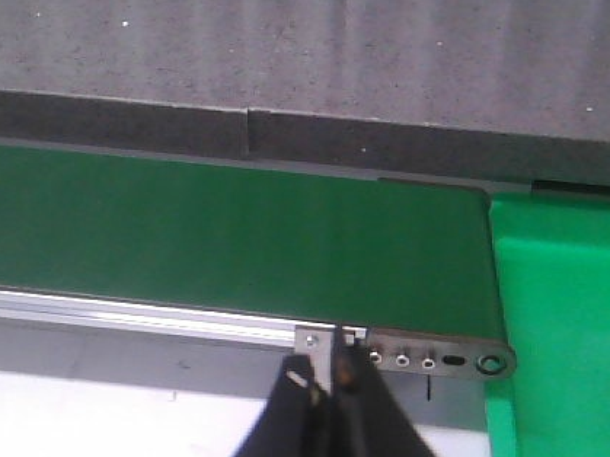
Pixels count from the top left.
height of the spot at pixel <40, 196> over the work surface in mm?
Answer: 73
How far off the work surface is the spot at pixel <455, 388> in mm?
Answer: 0
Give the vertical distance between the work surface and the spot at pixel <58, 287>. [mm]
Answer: 71
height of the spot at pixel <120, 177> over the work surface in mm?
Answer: 73
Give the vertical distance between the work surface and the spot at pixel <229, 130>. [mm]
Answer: 78
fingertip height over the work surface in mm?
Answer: 251
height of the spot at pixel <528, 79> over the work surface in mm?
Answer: 95
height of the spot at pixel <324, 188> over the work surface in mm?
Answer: 73
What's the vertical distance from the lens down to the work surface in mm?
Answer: 343
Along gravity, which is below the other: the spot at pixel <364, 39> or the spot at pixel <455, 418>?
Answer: spot at pixel <455, 418>
